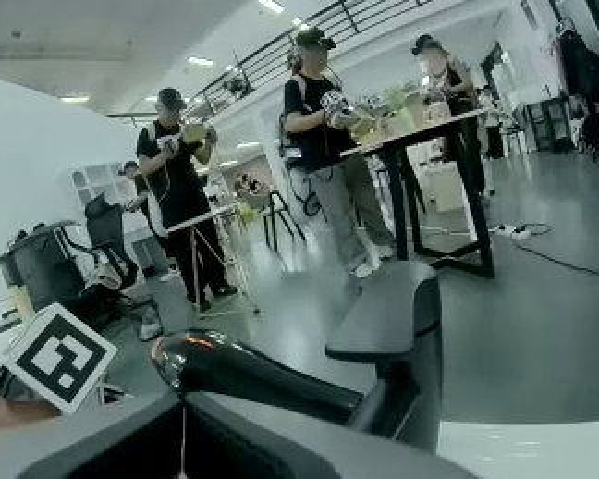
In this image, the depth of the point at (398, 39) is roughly 15.7 ft.
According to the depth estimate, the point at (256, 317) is 5.3 ft from the camera.
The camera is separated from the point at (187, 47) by 20.5 ft.
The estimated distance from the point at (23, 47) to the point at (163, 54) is 12.1 ft.
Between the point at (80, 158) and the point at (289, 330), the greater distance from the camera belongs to the point at (80, 158).
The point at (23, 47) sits 10.9 ft from the camera.
